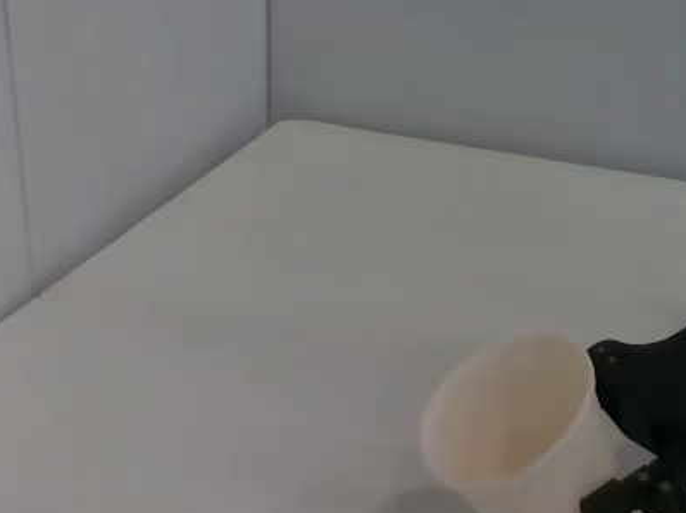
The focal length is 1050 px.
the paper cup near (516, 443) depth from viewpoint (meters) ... 0.443
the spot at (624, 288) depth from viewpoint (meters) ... 0.694
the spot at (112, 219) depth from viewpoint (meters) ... 0.720
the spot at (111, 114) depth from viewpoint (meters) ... 0.696
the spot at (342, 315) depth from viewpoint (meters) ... 0.637
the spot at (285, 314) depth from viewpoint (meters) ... 0.635
